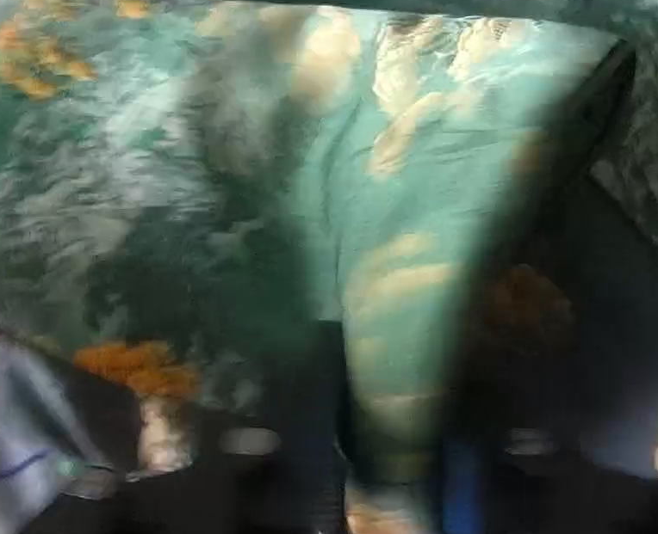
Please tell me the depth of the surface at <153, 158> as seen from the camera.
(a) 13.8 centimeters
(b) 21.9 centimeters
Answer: a
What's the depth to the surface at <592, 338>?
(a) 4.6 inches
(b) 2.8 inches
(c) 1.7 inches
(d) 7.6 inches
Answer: a
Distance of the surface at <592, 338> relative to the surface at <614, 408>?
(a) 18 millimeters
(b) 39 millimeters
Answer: a
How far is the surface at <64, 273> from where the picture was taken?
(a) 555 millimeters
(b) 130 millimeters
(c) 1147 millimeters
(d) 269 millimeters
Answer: b
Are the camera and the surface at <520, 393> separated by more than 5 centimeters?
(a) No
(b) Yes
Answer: b
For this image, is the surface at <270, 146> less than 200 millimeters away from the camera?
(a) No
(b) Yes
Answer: b
